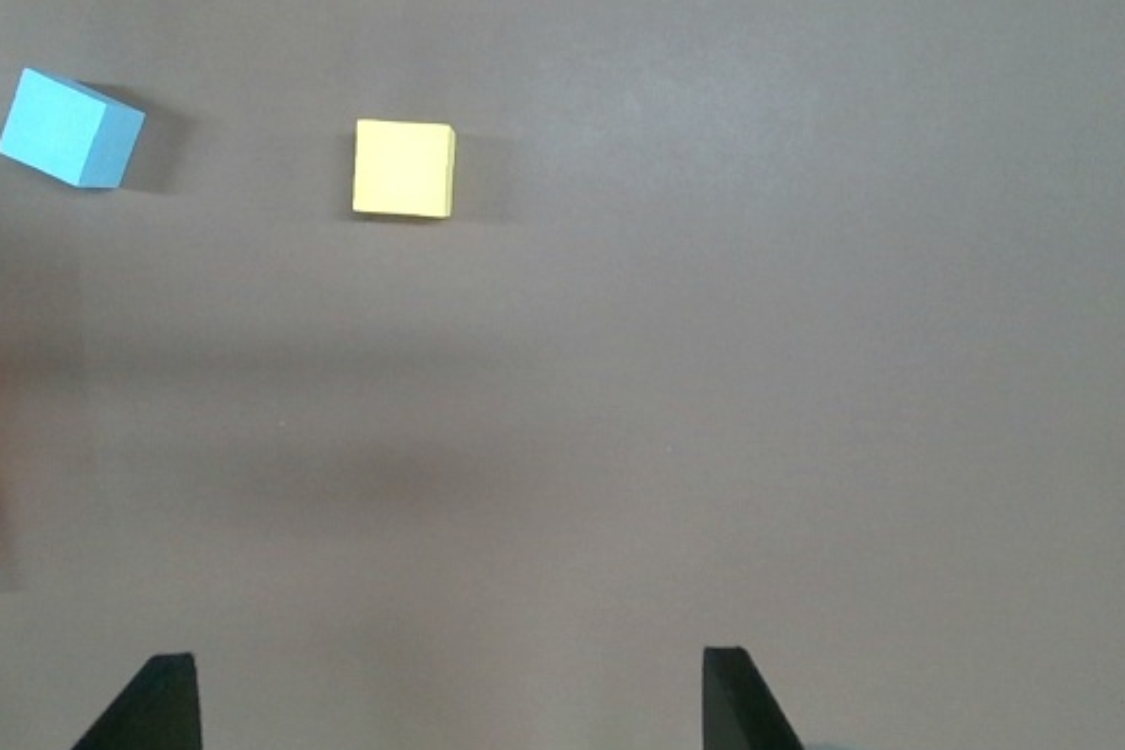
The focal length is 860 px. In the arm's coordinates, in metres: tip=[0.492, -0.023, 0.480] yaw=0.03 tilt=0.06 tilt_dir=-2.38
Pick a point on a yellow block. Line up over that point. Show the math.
Yellow block: at (402, 157)
Where the gripper would land: (518, 331)
Error right in the image: about -0.073 m
Error up in the image: about 0.125 m
Image right, in the arm's axes = (cos(yaw), sin(yaw)) = (cos(0.03), sin(0.03)) = (1.000, 0.030)
Image up, in the arm's axes = (-sin(yaw), cos(yaw)) = (-0.030, 1.000)
Move = error right * image right + error up * image up = -0.073 * (1.000, 0.030) + 0.125 * (-0.030, 1.000) = (-0.077, 0.123) m
Target = tip + move = (0.492, -0.023) + (-0.077, 0.123) = (0.415, 0.100) m
Length of the move = sqrt((-0.077)^2 + 0.123^2) = 0.145 m
Already lined up (within 0.02 m)? 0.145 >= 0.02, so no
